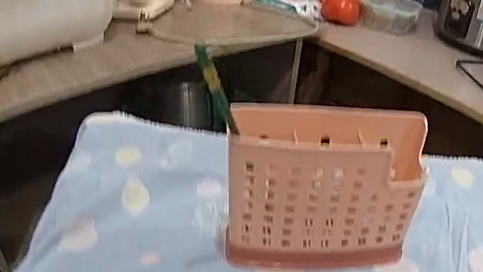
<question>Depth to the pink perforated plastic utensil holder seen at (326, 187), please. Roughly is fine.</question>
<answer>about 375 millimeters</answer>
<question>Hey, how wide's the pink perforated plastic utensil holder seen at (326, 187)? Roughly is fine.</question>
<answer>about 178 millimeters</answer>
